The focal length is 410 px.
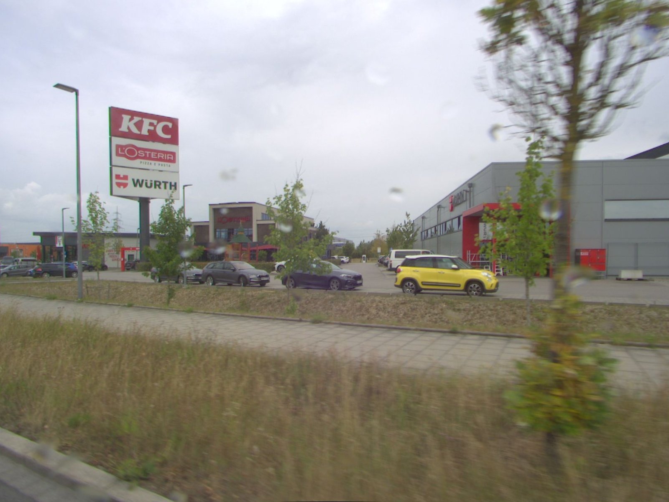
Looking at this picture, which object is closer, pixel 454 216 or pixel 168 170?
pixel 454 216

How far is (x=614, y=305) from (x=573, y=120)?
1380 centimetres

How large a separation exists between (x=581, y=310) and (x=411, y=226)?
39219mm

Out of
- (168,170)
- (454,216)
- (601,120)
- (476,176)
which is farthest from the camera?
(168,170)

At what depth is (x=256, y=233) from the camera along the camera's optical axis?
203 ft

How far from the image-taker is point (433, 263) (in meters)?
17.0

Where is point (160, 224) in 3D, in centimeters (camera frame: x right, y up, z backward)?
(-770, 111, -1804)

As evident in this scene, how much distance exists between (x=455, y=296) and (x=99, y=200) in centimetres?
1964

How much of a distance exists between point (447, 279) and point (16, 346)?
13980 mm

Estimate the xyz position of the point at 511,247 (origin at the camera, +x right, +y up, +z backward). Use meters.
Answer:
(4.70, 0.08, -11.00)

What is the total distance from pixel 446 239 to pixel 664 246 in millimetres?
17102

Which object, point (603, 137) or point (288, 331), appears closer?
point (603, 137)

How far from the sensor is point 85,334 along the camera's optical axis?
24.9 feet

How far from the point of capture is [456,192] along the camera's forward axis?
34432mm

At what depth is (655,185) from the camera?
2393 centimetres

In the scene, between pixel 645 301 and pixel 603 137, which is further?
pixel 645 301

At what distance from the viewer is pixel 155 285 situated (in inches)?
1023

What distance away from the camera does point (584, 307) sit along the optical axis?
8.84ft

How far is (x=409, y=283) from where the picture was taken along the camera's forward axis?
1735 cm

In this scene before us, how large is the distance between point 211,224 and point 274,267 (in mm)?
24708

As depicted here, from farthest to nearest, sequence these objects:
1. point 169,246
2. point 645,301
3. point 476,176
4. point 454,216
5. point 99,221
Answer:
1. point 454,216
2. point 476,176
3. point 99,221
4. point 169,246
5. point 645,301

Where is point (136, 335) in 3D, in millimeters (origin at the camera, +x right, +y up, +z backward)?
(-3440, -1412, -7036)

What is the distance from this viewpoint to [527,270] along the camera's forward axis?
1067cm
